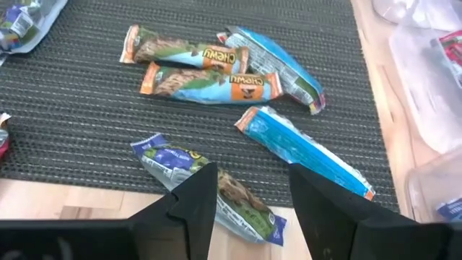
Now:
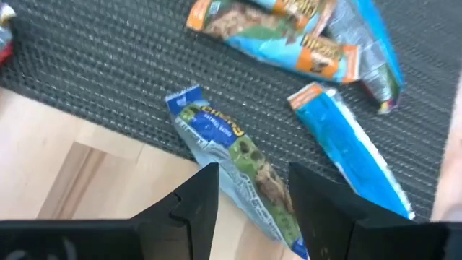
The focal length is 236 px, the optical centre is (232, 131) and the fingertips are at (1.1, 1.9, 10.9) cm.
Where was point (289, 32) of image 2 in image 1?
[219, 76]
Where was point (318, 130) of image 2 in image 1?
[265, 140]
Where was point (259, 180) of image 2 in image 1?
[221, 188]
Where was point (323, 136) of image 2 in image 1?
[271, 143]
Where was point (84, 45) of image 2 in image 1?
[66, 130]
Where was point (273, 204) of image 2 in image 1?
[237, 205]
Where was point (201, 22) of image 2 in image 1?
[151, 88]
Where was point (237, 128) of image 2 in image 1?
[195, 153]
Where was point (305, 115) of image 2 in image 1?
[251, 132]
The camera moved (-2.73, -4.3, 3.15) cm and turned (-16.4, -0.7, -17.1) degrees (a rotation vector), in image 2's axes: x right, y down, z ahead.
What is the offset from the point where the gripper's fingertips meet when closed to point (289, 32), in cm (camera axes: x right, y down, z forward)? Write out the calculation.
Same point in image 1: (219, 76)
Lens distortion: small
Corrected for the turn = (219, 76) rotated by (16.4, 0.7, 17.1) degrees = (250, -3)
Shift in x = 250 - 289 = -39 px
Pixels from centre = 250 - 232 = 18 px
Depth = (focal length * move right - pixels from centre * move ahead) / shift = (236 * (-2.73) - 18 * 3.15) / (-39) = (-644.28 - 56.7) / (-39) = -700.98 / (-39) = 18.0 cm
Right of the camera = (x - centre x) * depth / focal length = (289 - 232) * 18.0 / 236 = 4.3 cm
Down from the camera = (y - centre y) * depth / focal length = (32 - 131) * 18.0 / 236 = -7.6 cm
From the fingertips = (right, down, depth) - fingertips = (4.3, -7.6, 18.0) - (1.1, 1.9, 10.9) = (3.2, -9.5, 7.1) cm
If I closed now, would that point be between the fingertips? no
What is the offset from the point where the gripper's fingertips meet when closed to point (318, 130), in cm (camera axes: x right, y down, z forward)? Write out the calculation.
Same point in image 1: (265, 140)
Lens distortion: small
Corrected for the turn = (265, 140) rotated by (16.4, 0.7, 17.1) degrees = (275, 82)
Shift in y = 82 - 130 = -48 px
Pixels from centre = 82 - 131 = -49 px
Depth = (focal length * move down - pixels from centre * move ahead) / shift = (236 * (-4.3) - (-49) * 3.15) / (-48) = (-1014.8 - (-154.35)) / (-48) = -860.45 / (-48) = 17.9 cm
Right of the camera = (x - centre x) * depth / focal length = (318 - 232) * 17.9 / 236 = 6.5 cm
Down from the camera = (y - centre y) * depth / focal length = (130 - 131) * 17.9 / 236 = -0.1 cm
From the fingertips = (right, down, depth) - fingertips = (6.5, -0.1, 17.9) - (1.1, 1.9, 10.9) = (5.4, -2.0, 7.0) cm
If I closed now, would that point be between the fingertips? no
